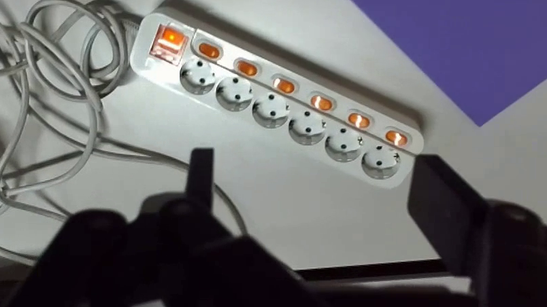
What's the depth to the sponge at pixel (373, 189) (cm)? No sponge in view
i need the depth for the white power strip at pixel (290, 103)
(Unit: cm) ~51.2 centimeters
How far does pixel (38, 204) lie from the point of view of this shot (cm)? ~65.0 centimeters
